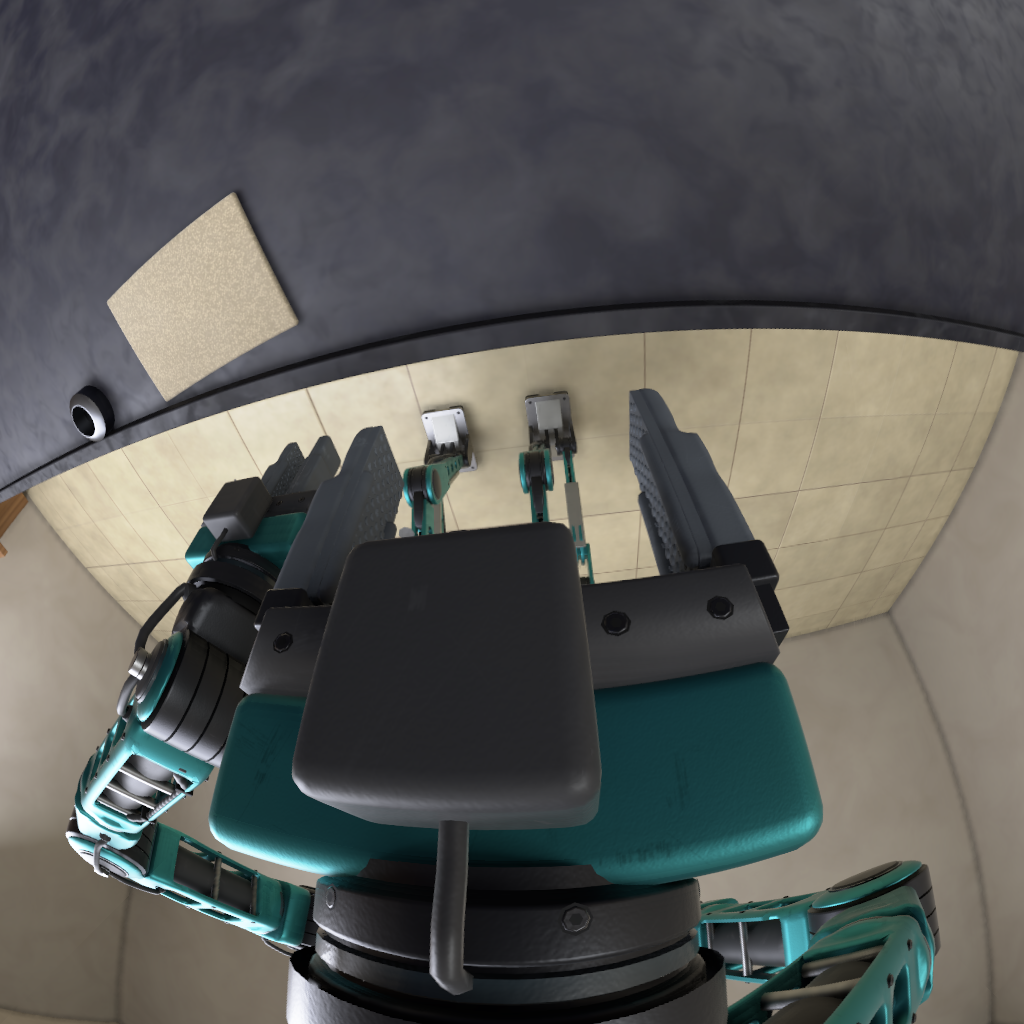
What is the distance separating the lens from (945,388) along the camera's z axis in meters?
1.002

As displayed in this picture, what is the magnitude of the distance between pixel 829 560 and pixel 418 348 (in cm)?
200.2

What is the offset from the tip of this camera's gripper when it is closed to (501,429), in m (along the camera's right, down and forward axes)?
(-0.027, -0.199, 1.044)

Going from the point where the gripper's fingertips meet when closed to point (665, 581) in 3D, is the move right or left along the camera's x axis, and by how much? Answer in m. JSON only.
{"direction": "right", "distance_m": 0.027}

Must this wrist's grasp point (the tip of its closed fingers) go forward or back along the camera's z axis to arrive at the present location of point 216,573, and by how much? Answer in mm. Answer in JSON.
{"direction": "forward", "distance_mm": 46}

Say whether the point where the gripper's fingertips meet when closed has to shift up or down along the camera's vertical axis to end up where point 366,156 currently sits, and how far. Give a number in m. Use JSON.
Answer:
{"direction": "up", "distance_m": 0.185}

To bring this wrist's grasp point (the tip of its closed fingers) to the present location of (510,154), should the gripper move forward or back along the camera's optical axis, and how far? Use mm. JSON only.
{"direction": "forward", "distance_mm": 43}

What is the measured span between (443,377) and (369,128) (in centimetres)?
92.1

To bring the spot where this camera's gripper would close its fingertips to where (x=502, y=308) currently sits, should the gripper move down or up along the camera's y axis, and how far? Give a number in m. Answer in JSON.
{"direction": "up", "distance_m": 0.106}

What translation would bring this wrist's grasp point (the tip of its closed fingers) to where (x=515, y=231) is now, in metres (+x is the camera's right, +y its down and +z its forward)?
(0.003, -0.144, 0.077)

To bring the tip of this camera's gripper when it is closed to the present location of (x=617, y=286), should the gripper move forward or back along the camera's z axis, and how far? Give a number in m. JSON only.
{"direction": "forward", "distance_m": 0.100}

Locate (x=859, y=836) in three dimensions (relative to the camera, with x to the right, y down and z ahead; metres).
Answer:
(1.571, 1.467, 1.176)

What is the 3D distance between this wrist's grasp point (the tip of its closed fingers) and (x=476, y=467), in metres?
1.111

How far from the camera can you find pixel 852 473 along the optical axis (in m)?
1.279

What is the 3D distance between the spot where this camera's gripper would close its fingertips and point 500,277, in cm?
15.6

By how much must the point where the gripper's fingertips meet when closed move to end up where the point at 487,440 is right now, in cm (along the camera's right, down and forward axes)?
(-6.7, -17.3, 106.8)

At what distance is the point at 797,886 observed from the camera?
3.680 feet

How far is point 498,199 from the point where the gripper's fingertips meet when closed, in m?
0.171

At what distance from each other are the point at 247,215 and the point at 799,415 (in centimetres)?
140.5

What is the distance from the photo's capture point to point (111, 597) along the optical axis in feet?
6.128
